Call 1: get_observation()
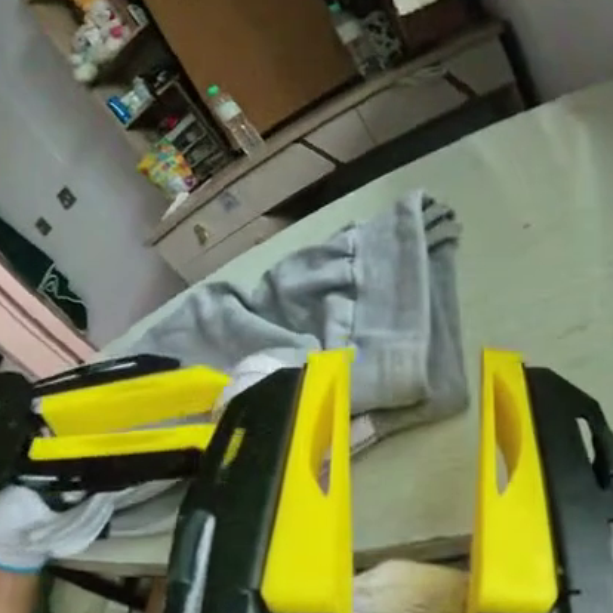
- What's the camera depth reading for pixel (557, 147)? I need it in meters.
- about 0.319 m
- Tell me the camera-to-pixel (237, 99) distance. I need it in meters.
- about 1.370 m
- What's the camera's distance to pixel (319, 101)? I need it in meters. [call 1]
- about 1.338 m
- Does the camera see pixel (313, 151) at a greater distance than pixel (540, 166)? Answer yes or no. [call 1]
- yes
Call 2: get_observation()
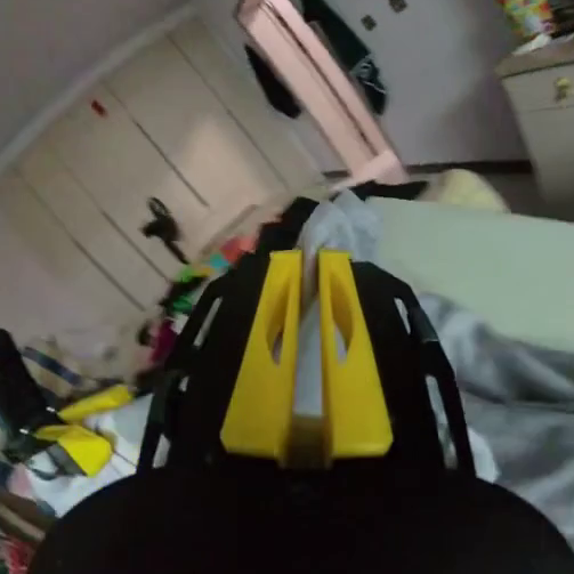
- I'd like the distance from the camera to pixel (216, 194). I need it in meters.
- about 3.404 m
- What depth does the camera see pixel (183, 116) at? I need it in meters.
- about 3.069 m
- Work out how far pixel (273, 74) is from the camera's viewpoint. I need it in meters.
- about 2.719 m
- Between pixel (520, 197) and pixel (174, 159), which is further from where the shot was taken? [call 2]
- pixel (174, 159)
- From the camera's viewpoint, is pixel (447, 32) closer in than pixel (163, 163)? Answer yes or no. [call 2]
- yes
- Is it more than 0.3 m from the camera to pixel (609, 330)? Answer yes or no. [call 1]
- no
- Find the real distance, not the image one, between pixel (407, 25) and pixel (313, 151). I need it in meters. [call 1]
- about 0.512 m
